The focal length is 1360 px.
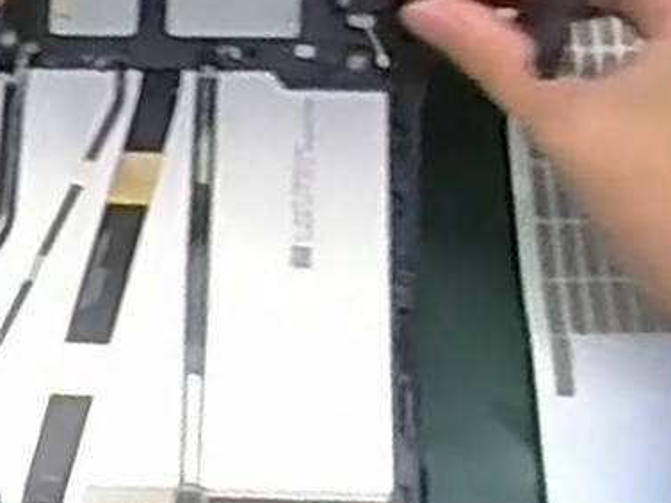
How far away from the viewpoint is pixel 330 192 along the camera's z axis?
0.412 meters

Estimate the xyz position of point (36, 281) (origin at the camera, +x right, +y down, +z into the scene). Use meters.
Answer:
(-0.088, 0.009, 0.396)

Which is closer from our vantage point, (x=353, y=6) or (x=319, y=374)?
(x=319, y=374)

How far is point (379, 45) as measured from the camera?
1.407 feet

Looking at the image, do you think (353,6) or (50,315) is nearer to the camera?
(50,315)

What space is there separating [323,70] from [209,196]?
57 millimetres

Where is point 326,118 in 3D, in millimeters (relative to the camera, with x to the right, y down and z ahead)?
(-3, -41, 422)

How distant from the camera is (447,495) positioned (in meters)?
0.418

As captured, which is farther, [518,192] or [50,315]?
[518,192]

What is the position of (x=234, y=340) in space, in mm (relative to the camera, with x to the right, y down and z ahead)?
(-29, 26, 392)

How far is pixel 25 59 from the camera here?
1.386 feet

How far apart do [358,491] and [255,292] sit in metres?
0.066

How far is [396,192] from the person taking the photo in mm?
412

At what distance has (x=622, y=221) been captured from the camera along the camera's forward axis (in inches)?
14.90

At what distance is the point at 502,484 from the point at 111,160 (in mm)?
154

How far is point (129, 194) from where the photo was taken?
0.408 m

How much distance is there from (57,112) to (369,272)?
10.9 centimetres

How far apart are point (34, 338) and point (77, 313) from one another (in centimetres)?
1.4

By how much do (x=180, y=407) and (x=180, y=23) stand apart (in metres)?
0.127

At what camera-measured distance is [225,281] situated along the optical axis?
1.305ft

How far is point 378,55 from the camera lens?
428mm
